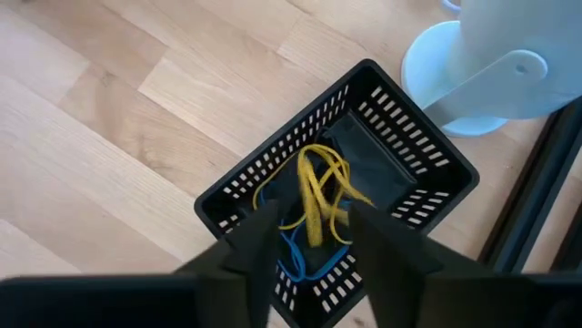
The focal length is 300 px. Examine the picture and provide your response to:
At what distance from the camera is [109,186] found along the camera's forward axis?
23.7cm

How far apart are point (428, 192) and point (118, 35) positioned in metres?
0.289

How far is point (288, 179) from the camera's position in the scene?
0.235 meters

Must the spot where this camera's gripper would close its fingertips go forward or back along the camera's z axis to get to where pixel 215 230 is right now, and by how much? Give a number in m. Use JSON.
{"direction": "forward", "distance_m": 0.074}

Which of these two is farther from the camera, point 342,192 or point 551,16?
point 342,192

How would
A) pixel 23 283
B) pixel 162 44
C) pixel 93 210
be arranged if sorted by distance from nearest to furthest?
pixel 23 283 < pixel 93 210 < pixel 162 44

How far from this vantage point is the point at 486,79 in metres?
0.165

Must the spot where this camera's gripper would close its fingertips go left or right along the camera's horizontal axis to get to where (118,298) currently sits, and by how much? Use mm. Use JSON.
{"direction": "left", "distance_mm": 31}

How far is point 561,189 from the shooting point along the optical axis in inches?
9.88

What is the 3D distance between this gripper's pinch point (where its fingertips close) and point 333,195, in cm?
12.1

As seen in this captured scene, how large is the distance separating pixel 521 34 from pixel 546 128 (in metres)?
0.169

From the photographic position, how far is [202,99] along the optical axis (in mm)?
251

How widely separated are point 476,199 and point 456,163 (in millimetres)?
72

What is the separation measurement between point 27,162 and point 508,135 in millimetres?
406

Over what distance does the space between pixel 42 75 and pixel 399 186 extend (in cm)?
31.4

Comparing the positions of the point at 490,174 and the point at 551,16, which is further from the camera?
the point at 490,174

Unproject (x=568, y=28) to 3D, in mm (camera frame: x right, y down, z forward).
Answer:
(115, -55, 122)

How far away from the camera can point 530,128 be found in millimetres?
259

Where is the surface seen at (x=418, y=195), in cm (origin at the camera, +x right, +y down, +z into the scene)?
(10.0, 2.5, 22.8)

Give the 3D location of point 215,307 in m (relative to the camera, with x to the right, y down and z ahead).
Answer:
(-0.010, 0.020, 0.040)

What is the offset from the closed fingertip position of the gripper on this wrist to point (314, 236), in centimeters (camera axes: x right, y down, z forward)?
(0.8, 3.6, 11.0)

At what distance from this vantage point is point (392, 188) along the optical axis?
24.3 centimetres

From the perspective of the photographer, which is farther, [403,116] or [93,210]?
[93,210]

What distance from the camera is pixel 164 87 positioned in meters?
0.251

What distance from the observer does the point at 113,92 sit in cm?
24.9

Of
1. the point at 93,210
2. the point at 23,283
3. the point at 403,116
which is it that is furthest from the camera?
the point at 93,210

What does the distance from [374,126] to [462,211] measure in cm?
10.4
